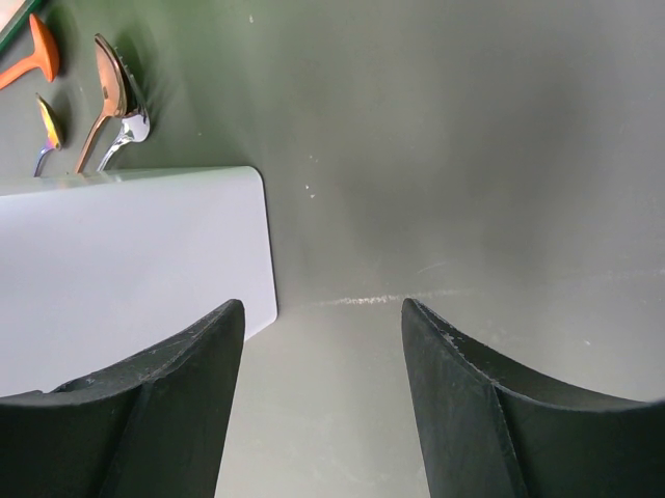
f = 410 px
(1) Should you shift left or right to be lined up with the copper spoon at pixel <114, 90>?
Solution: Left.
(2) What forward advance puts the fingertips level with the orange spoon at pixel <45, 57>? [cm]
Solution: 19.9 centimeters.
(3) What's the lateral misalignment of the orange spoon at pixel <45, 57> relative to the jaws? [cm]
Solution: Left 19.1 centimeters.
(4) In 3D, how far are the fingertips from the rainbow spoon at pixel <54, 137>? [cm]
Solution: 27.7 centimeters.
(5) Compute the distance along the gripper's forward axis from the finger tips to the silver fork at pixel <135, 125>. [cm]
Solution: 14.0 centimeters.
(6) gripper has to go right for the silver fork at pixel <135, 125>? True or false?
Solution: False.
